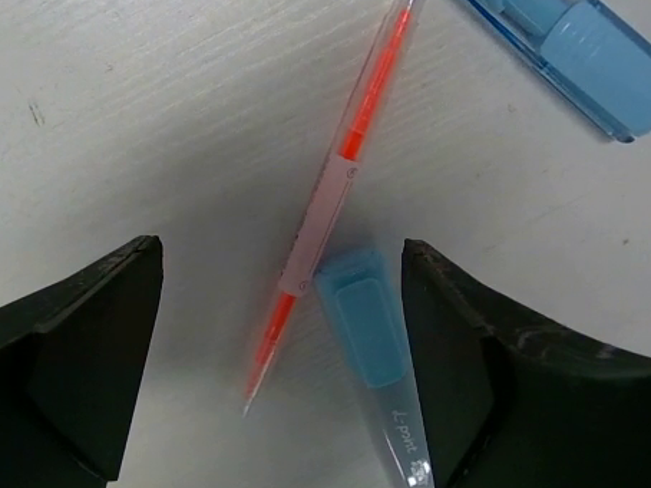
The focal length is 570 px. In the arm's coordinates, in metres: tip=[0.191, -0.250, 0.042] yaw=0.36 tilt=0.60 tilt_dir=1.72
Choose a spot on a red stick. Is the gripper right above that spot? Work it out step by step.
Red stick: pixel (346, 161)
Where the gripper would land: (268, 210)
Gap right in the image ≈ 0.024 m
Gap up in the image ≈ 0.016 m
Image right, in the arm's axes = (cos(yaw), sin(yaw)) = (cos(0.36), sin(0.36)) = (0.936, 0.352)
Image up, in the arm's axes = (-sin(yaw), cos(yaw)) = (-0.352, 0.936)
Move = gap right × image right + gap up × image up = 0.024 × (0.936, 0.352) + 0.016 × (-0.352, 0.936) = (0.017, 0.023) m
Target = tip + move = (0.191, -0.250) + (0.017, 0.023) = (0.208, -0.227) m
Distance to move = √(0.017² + 0.023²) = 0.029 m
Lined up (within 0.02 m)? 0.029 ≥ 0.02, so no
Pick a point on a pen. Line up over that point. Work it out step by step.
Pen: pixel (370, 355)
Where the gripper would land: (268, 210)
Gap right in the image ≈ 0.031 m
Gap up in the image ≈ -0.047 m
Image right, in the arm's axes = (cos(yaw), sin(yaw)) = (cos(0.36), sin(0.36)) = (0.936, 0.352)
Image up, in the arm's axes = (-sin(yaw), cos(yaw)) = (-0.352, 0.936)
Move = gap right × image right + gap up × image up = 0.031 × (0.936, 0.352) + (-0.047) × (-0.352, 0.936) = (0.046, -0.033) m
Target = tip + move = (0.191, -0.250) + (0.046, -0.033) = (0.237, -0.283) m
Distance to move = √(0.046² + (-0.033)²) = 0.057 m
Lined up already (within 0.02 m)? 0.057 ≥ 0.02, so no
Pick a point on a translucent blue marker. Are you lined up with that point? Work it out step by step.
Translucent blue marker: pixel (564, 29)
Where the gripper would land: (268, 210)
Gap right in the image ≈ 0.083 m
Gap up in the image ≈ 0.056 m
Image right, in the arm's axes = (cos(yaw), sin(yaw)) = (cos(0.36), sin(0.36)) = (0.936, 0.352)
Image up, in the arm's axes = (-sin(yaw), cos(yaw)) = (-0.352, 0.936)
Move = gap right × image right + gap up × image up = 0.083 × (0.936, 0.352) + 0.056 × (-0.352, 0.936) = (0.058, 0.082) m
Target = tip + move = (0.191, -0.250) + (0.058, 0.082) = (0.249, -0.168) m
Distance to move = √(0.058² + 0.082²) = 0.100 m
Lined up (within 0.02 m)? 0.100 ≥ 0.02, so no
